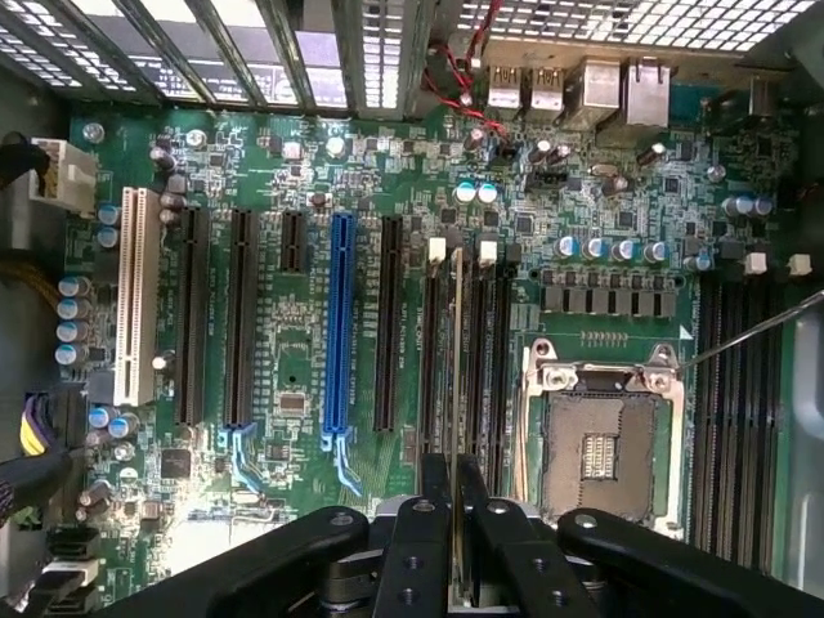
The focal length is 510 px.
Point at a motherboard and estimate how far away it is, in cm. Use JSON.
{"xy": [313, 303], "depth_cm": 21.7}
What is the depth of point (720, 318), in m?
0.228
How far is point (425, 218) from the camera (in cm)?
22.0
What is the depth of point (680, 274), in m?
0.227
